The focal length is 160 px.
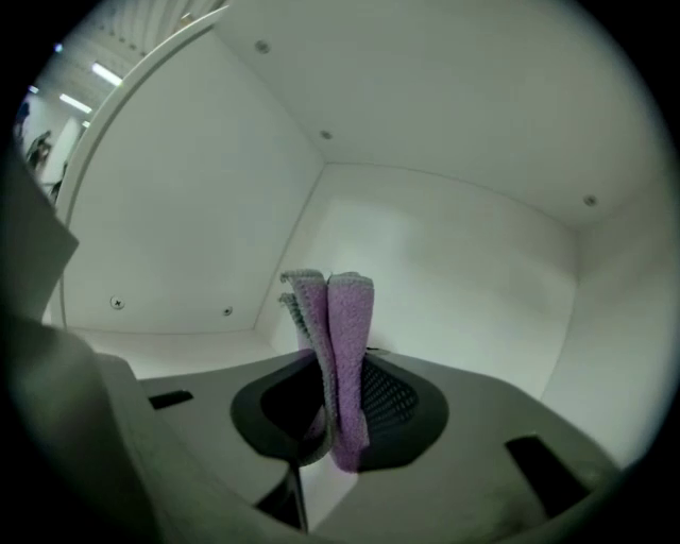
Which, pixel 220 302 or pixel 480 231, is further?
pixel 220 302

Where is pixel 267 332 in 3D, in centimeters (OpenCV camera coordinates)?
(-10.8, 9.2, 21.5)

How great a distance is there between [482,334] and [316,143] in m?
0.335

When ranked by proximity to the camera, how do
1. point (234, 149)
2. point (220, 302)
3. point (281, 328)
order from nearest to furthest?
point (234, 149)
point (220, 302)
point (281, 328)

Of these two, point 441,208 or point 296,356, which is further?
point 441,208

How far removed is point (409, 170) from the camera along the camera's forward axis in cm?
18.4

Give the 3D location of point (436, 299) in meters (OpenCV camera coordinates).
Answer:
(0.100, 0.031, 0.152)

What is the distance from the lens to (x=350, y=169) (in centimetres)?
22.3

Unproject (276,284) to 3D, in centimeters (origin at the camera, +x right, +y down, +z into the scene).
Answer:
(-9.5, 2.2, 22.8)

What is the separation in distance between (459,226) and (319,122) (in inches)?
8.71

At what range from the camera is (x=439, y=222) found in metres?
0.163

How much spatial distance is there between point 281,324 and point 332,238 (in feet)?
0.454

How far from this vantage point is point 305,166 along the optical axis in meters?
0.223

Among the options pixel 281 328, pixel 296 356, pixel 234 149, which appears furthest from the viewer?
pixel 281 328

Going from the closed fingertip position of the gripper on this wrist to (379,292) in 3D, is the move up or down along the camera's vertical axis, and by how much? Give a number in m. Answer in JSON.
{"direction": "up", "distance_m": 0.027}

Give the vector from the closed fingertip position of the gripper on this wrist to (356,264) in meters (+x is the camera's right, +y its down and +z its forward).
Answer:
(0.026, -0.060, 0.086)

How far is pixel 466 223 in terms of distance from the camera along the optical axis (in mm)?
150

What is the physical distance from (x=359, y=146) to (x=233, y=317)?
0.293 meters

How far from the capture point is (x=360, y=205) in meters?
0.205

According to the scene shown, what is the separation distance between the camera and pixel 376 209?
195 millimetres

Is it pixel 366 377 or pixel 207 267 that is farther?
pixel 207 267

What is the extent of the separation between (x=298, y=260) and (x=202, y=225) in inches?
5.03

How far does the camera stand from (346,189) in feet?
0.716

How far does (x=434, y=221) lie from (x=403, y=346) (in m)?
0.144

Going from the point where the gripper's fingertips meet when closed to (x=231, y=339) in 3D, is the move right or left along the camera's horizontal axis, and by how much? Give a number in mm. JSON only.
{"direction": "left", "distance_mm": 135}

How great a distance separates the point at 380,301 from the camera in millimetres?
173

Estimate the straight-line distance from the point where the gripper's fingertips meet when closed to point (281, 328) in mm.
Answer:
130
